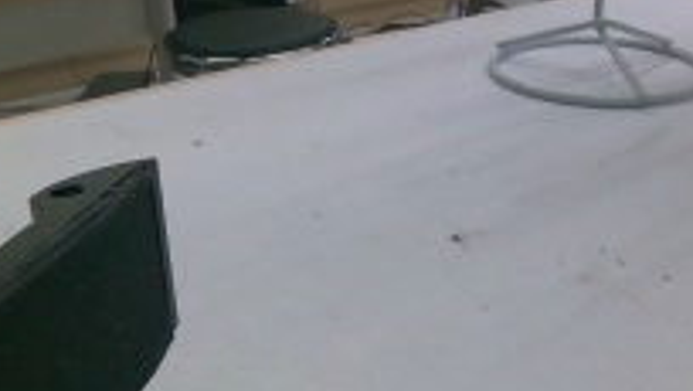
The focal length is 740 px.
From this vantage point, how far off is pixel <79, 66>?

approximately 99.0 inches

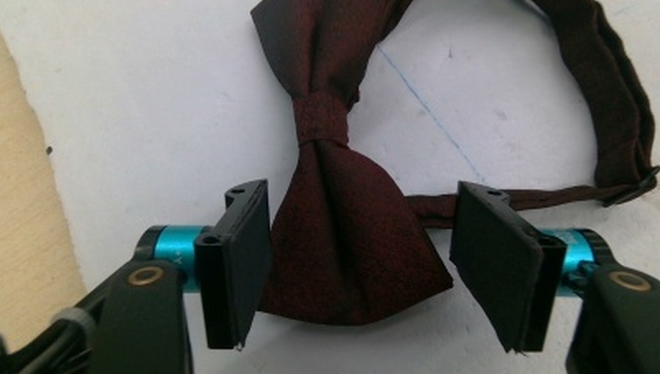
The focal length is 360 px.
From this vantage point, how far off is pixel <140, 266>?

approximately 2.6 inches

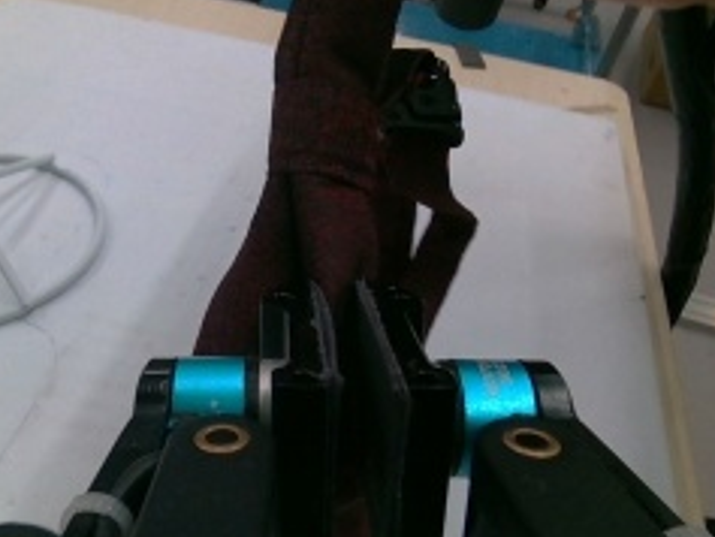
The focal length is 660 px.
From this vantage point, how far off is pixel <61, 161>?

approximately 14.8 inches

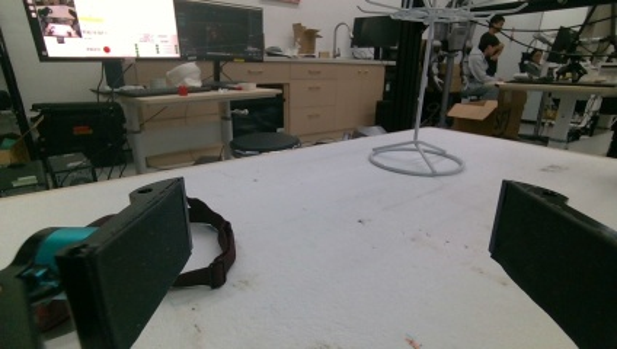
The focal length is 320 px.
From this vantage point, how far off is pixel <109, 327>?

approximately 2.2 inches

